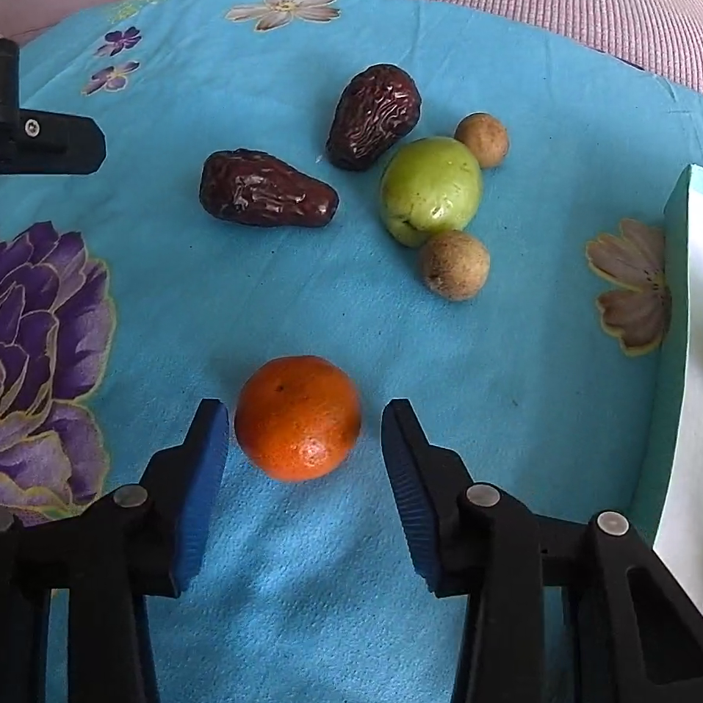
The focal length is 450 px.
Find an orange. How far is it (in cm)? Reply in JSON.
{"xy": [296, 422], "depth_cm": 11.1}
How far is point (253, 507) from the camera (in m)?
0.123
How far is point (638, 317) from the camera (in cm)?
13.8
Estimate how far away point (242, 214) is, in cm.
17.3
